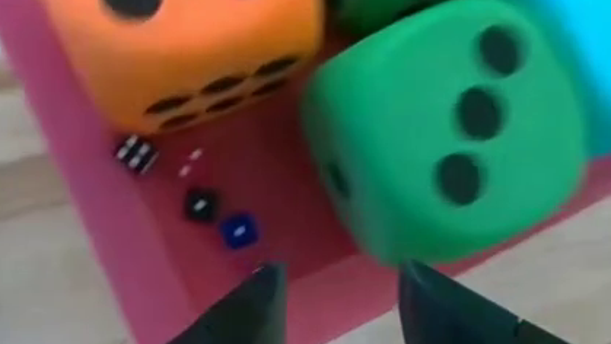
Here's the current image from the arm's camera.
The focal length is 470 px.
**Question:** Say the depth of the point at x=25, y=64. (Unit: mm) Tell me briefly.
**Answer:** Roughly 204mm.

**Question:** Say the depth of the point at x=76, y=299. (Unit: mm) Tell me briefly.
**Answer:** Roughly 199mm.

**Question:** Say the depth of the point at x=161, y=5. (Unit: mm) Tell me briefly.
**Answer:** Roughly 133mm.

